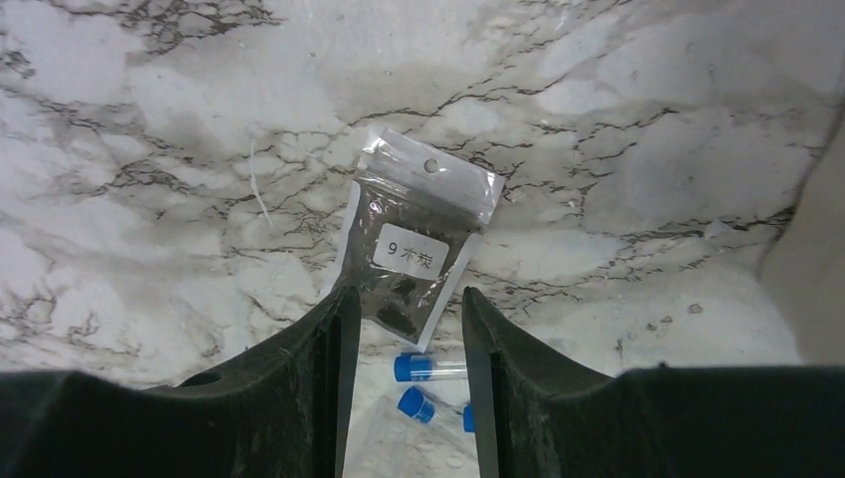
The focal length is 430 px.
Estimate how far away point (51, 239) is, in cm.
23.1
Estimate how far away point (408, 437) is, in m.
0.246
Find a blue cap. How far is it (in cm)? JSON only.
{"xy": [415, 405], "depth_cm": 22.3}
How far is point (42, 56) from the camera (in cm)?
18.8
